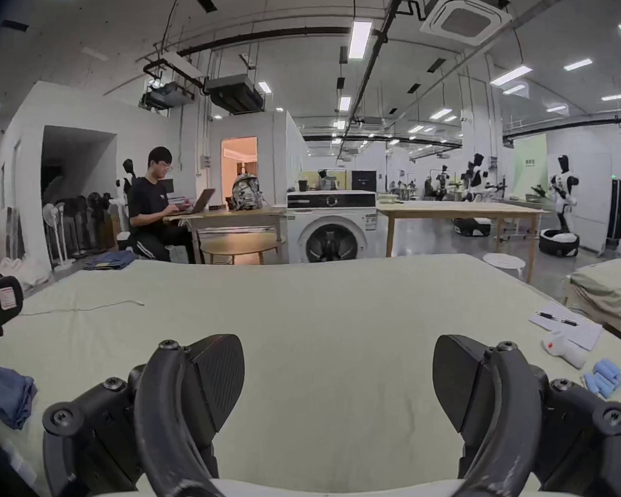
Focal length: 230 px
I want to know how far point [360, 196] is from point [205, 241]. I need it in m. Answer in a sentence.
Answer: It comes to 1.46m.
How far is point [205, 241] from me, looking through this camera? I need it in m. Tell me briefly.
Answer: 2.01m or so.
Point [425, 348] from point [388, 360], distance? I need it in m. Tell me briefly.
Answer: Roughly 0.09m in a straight line.
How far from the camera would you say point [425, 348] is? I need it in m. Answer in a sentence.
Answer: It's 0.42m away.
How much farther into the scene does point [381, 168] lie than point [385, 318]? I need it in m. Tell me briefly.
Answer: 7.30m farther.
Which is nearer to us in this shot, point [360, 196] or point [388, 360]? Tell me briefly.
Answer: Going with point [388, 360].
